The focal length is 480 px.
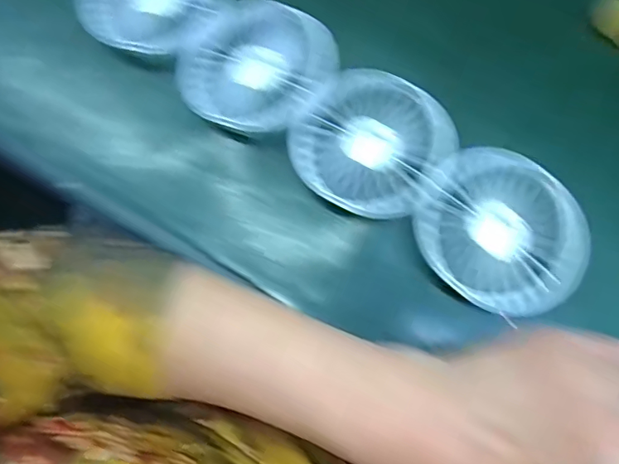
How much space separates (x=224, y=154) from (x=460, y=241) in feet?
0.509

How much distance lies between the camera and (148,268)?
0.233 metres

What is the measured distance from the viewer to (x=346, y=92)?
298 mm

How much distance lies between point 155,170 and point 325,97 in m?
0.114

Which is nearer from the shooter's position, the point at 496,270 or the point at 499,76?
the point at 496,270

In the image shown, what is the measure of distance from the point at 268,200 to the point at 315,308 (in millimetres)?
73

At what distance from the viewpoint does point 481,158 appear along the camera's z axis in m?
0.292

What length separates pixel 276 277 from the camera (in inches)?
11.39

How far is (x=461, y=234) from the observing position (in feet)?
0.921

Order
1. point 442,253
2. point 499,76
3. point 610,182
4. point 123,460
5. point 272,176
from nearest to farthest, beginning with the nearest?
point 123,460
point 442,253
point 272,176
point 610,182
point 499,76

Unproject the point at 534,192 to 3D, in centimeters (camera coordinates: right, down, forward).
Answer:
(13.4, -2.3, 28.8)

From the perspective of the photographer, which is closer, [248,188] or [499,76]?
[248,188]

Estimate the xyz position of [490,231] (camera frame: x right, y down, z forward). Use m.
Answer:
(0.106, 0.000, 0.282)

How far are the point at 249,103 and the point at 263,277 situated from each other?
0.360 ft

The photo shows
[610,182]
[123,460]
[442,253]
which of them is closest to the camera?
[123,460]

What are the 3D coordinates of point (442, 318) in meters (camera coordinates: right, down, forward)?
(0.077, 0.050, 0.280)

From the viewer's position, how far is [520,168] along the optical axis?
11.46 inches

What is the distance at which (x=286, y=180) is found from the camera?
304 millimetres

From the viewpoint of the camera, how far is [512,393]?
0.593 ft

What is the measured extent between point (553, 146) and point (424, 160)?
6.16 inches

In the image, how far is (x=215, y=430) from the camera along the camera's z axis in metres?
0.275

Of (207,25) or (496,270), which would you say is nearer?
(496,270)

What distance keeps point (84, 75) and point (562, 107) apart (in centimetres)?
34.4
